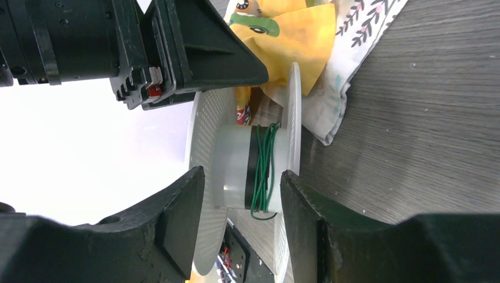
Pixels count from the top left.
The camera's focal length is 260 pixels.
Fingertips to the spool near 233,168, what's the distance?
7.3cm.
